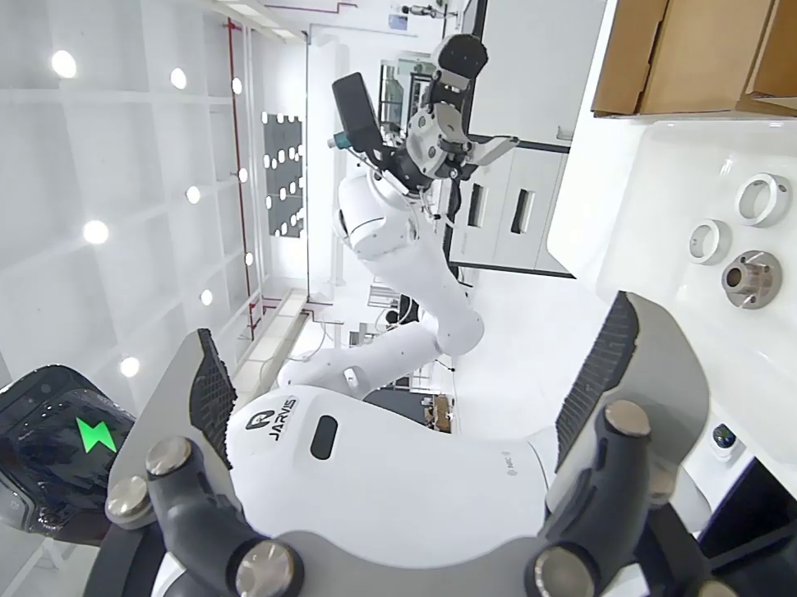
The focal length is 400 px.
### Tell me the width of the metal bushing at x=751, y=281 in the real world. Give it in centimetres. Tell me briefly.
Around 5.4cm, I'd say.

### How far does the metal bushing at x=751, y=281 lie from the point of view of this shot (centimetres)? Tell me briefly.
I'd say 34.3cm.

